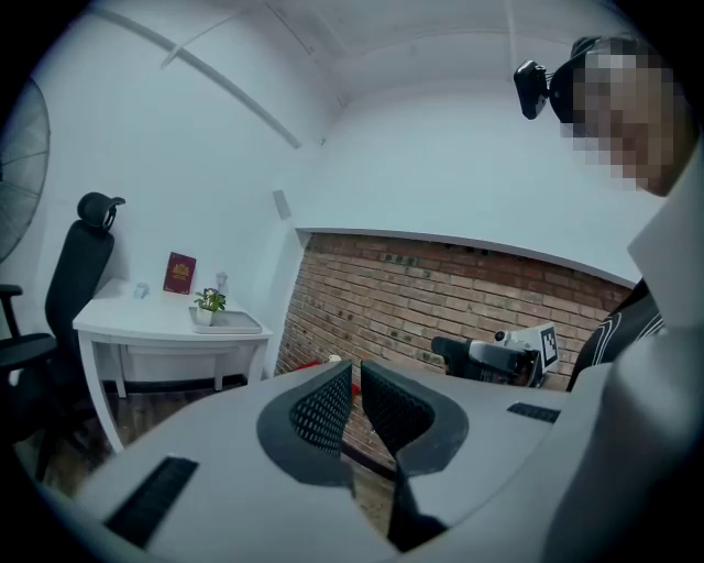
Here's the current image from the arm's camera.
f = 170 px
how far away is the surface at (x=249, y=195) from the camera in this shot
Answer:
Approximately 38.7 in
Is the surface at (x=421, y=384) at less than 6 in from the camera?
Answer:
Yes
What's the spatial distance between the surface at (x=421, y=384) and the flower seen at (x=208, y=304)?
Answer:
Approximately 28.3 in
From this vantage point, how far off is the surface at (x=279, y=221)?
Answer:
Approximately 48.4 in
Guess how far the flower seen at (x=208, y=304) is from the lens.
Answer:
Approximately 19.8 in
